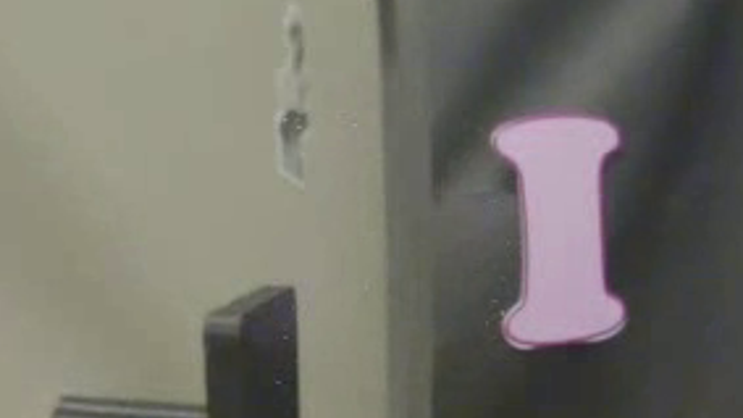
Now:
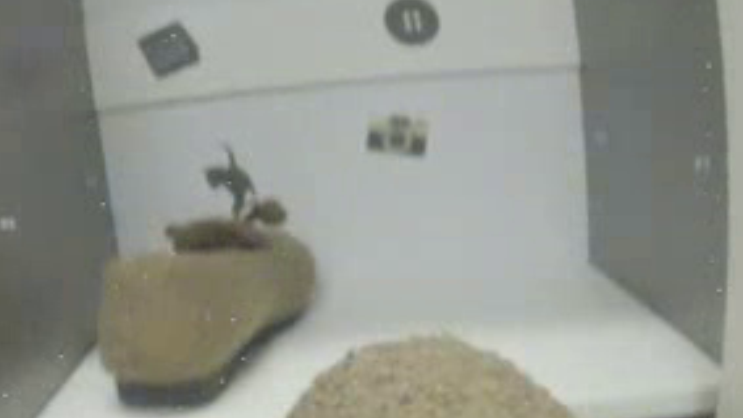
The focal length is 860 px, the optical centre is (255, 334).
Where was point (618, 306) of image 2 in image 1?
hidden
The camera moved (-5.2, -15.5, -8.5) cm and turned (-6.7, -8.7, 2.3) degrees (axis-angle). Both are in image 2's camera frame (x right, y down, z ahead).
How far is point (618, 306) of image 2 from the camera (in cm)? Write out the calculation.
In image 1: hidden, so can't triangulate
Estimated depth ≈ 50.5 cm
